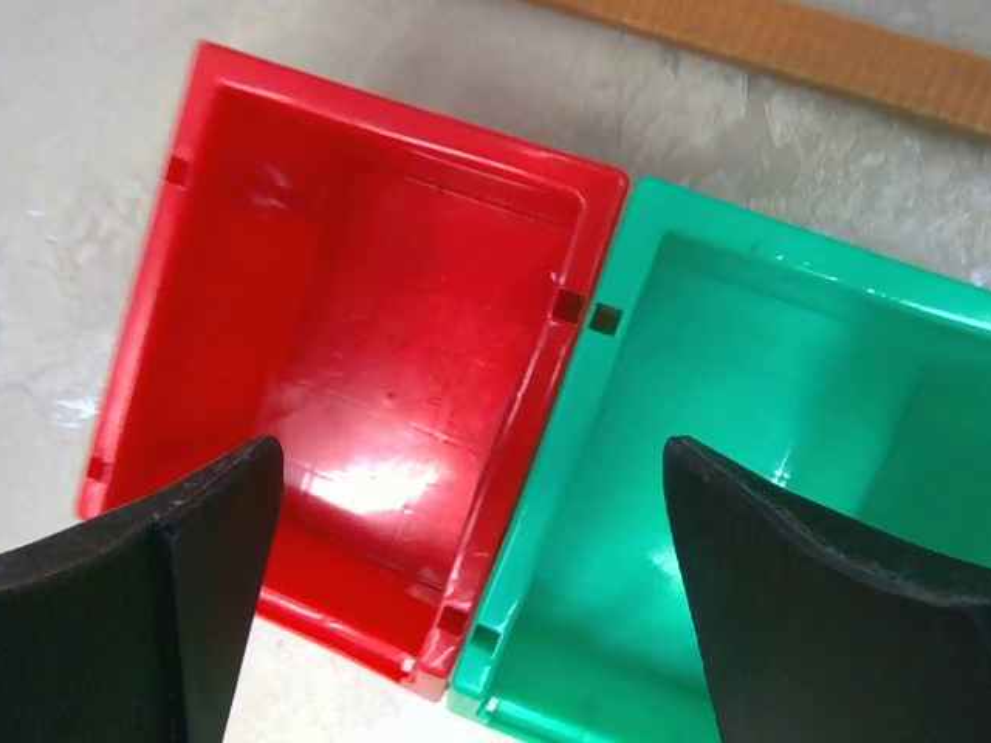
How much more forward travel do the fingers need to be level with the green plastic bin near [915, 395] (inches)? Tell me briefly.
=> 2.0 in forward.
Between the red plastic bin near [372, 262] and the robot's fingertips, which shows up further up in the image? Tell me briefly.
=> In the image, the red plastic bin near [372, 262] appears further up.
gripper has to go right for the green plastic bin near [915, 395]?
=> yes
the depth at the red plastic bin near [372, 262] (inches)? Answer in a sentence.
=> It's about 10.0 in away.
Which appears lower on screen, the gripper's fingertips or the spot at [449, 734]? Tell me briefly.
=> The spot at [449, 734] is lower in the photo.
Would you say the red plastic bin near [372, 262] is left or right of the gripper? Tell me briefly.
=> My answer: left.
